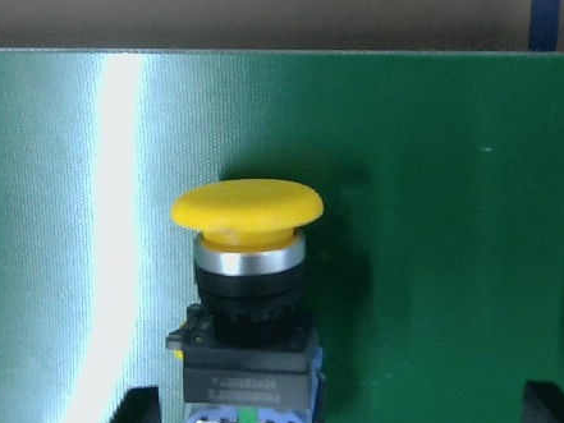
**Question:** Find the distance between the yellow mushroom-cap push-button seen at (247, 285) and the camera. (in centimetres) No need to be exact. Just the number.
**Answer:** 15

**Question:** Estimate depth: the glossy green conveyor belt seen at (498, 197). (in centimetres) No need to be exact. Just the number.
**Answer:** 16

**Question:** delta depth point (5, 289) vs point (294, 275) (centimetres)? No need to be exact. Just the number.
**Answer:** 4

